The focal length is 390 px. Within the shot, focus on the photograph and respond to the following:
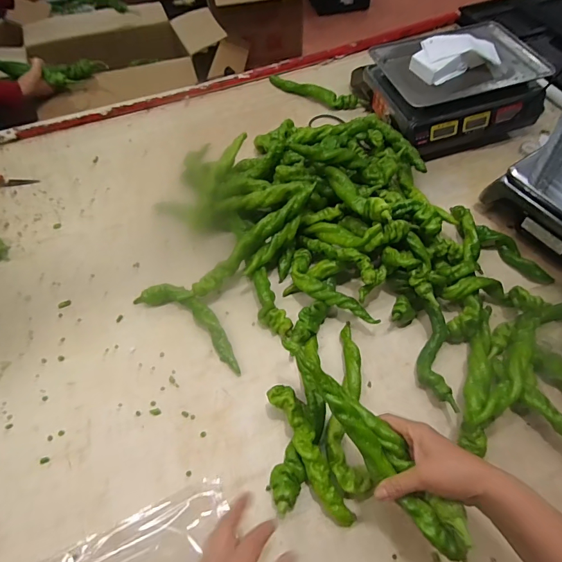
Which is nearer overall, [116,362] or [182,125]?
[116,362]

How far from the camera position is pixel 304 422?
53.7 cm

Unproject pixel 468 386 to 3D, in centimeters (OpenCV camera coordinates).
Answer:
(28.2, 16.0, 57.7)

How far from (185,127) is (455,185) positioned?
66.0cm

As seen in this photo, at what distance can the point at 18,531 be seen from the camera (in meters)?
0.528

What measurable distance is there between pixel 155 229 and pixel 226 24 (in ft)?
5.755

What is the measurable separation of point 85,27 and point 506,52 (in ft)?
4.295

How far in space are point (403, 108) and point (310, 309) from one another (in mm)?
503

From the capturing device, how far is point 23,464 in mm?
572

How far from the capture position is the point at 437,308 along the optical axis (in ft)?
2.059

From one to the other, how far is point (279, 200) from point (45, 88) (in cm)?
82.3

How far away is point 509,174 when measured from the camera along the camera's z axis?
0.708m

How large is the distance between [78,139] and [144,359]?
622 millimetres

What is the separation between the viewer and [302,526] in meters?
0.517

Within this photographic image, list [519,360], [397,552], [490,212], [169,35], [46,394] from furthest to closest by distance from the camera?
[169,35], [490,212], [46,394], [519,360], [397,552]

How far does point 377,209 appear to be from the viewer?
0.616m

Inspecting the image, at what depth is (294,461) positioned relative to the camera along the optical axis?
1.754ft

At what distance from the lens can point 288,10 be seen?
220.5 centimetres

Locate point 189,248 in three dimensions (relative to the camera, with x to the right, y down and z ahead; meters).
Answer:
(-0.188, -0.066, 0.808)

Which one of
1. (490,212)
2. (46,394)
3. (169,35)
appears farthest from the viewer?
(169,35)

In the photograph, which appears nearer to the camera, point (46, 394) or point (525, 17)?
point (46, 394)

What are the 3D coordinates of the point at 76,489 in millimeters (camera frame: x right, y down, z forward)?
(-290, 295, 555)

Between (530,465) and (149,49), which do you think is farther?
(149,49)
